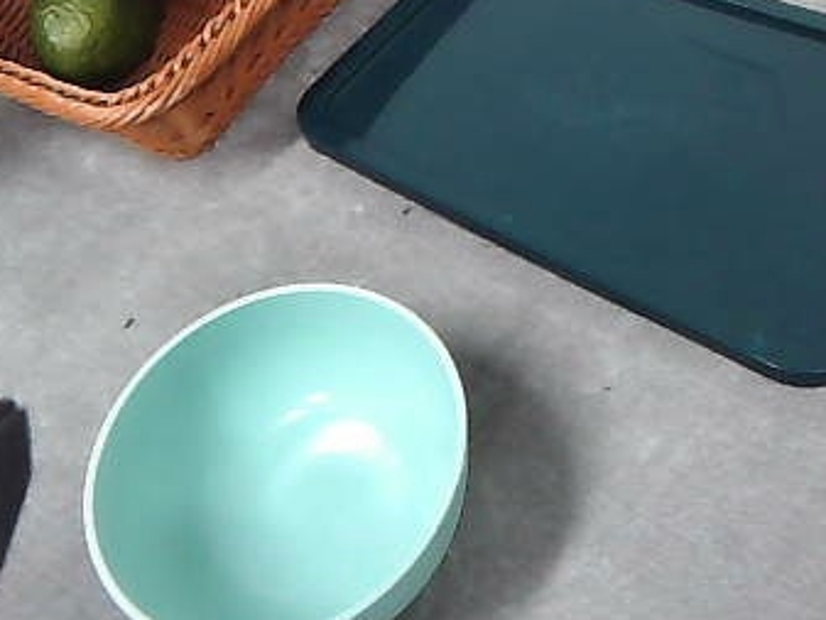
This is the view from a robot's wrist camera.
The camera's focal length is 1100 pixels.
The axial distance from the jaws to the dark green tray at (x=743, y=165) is 11.7 inches.
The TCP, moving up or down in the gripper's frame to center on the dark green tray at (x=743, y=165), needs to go 3.3 inches down.
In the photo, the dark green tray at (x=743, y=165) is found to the right of the gripper.
